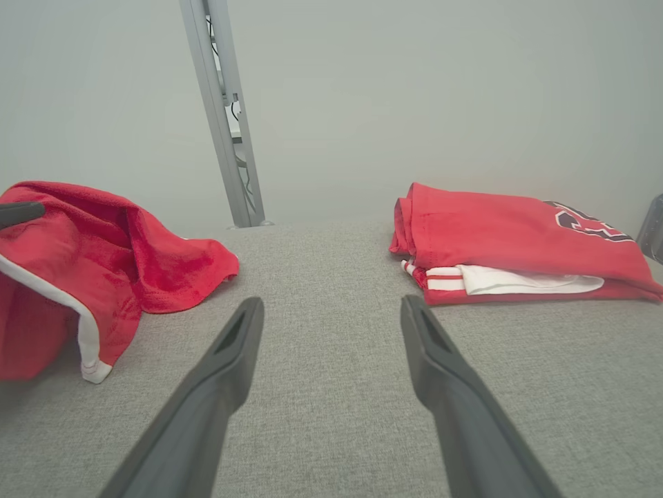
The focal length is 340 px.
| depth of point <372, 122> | 70.2 cm |
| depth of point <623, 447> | 16.4 cm |
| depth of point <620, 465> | 15.7 cm |
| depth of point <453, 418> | 6.6 cm |
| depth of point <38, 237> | 19.8 cm |
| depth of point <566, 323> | 24.4 cm |
